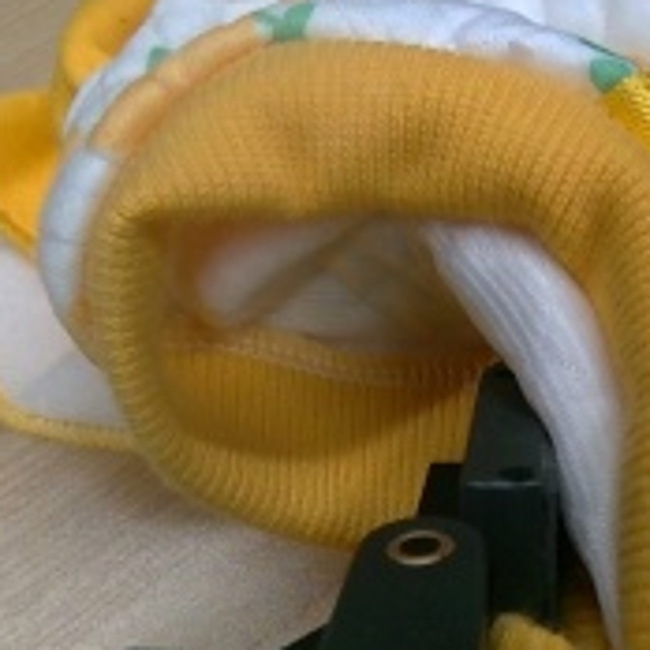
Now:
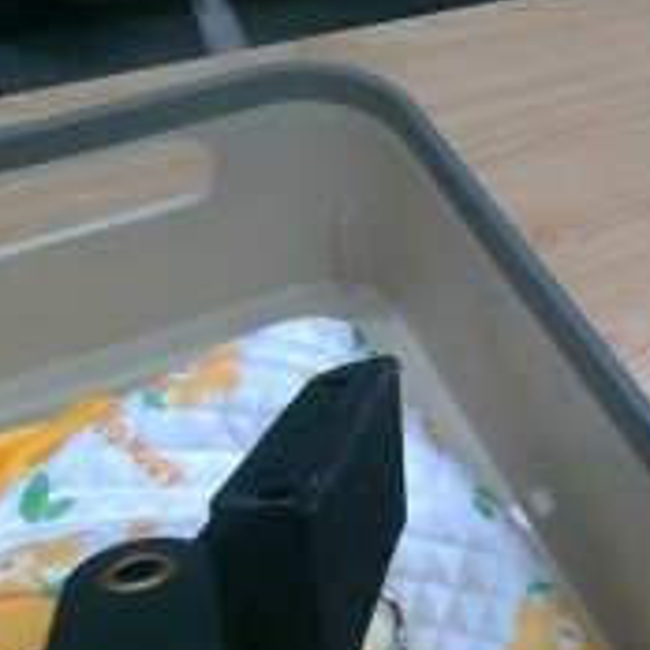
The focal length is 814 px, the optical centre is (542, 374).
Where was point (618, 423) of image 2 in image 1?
out of view
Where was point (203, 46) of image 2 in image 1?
out of view
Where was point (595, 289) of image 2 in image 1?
out of view
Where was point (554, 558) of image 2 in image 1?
out of view
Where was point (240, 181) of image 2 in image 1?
out of view
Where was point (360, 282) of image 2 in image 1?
out of view
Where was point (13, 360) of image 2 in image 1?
out of view
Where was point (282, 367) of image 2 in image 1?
out of view
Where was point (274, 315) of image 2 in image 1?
out of view
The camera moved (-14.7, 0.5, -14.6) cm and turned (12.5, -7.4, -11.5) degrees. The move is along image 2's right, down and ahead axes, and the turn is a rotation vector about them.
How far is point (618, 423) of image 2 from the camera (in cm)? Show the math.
Same point in image 1: out of view, so can't triangulate
Depth by eye ≈ 18.7 cm
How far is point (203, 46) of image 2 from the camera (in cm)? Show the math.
Same point in image 1: out of view, so can't triangulate
Depth by eye ≈ 146.0 cm
